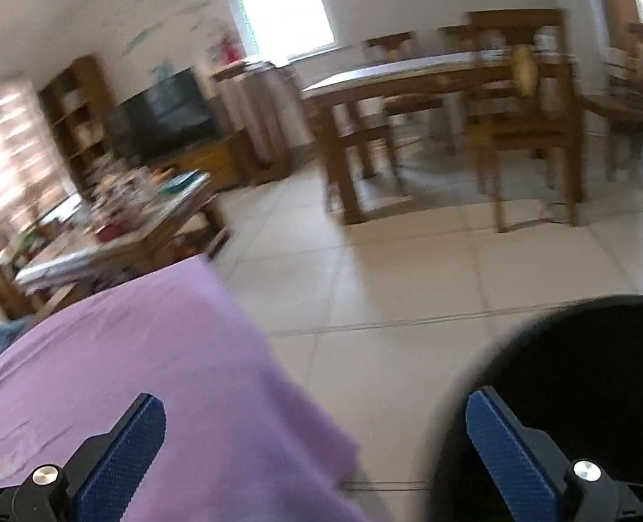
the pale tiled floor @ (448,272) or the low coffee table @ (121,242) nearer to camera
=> The pale tiled floor.
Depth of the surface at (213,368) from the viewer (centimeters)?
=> 27.5 cm.
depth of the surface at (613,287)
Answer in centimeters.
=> 106.1 cm.
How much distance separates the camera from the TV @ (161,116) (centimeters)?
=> 319.8 cm.
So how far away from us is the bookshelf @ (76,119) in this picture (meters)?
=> 3.269 m.
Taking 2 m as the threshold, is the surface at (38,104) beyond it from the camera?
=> Yes.
